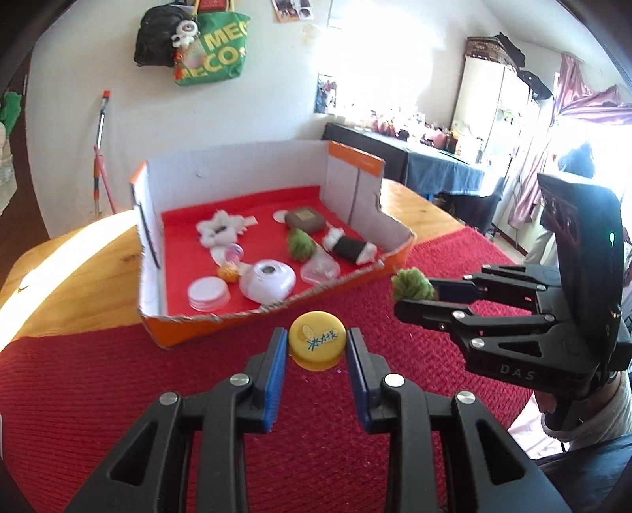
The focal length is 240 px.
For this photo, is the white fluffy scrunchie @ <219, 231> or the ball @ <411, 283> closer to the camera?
the ball
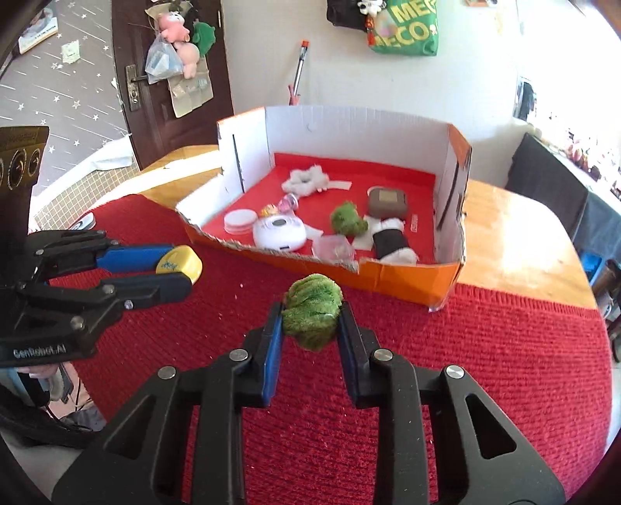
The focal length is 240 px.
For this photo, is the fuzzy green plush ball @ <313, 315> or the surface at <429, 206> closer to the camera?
the fuzzy green plush ball @ <313, 315>
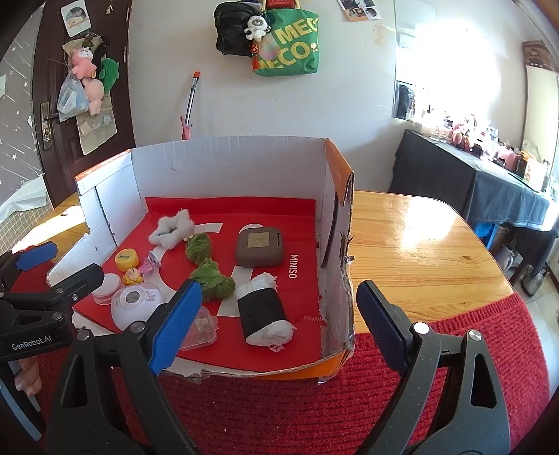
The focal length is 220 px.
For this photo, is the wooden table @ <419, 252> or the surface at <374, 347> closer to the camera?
the surface at <374, 347>
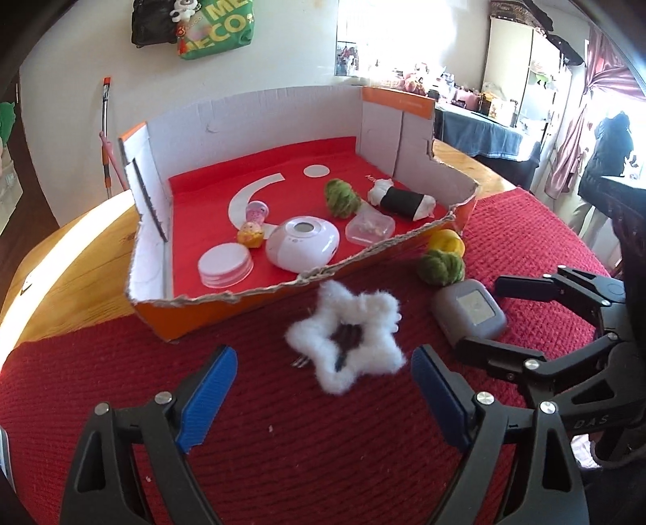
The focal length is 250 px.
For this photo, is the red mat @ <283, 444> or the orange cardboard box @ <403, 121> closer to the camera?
the red mat
